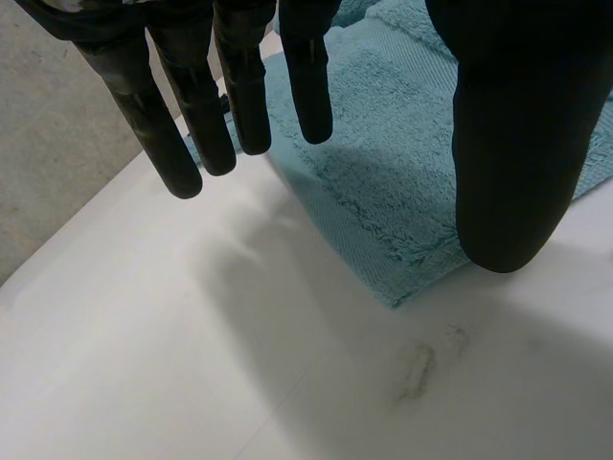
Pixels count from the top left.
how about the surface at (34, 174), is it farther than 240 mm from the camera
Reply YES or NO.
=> YES
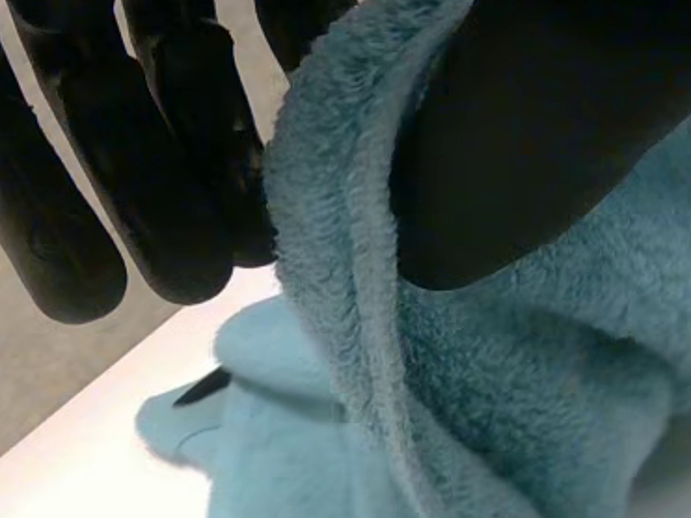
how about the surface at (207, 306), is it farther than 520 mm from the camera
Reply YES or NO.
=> YES
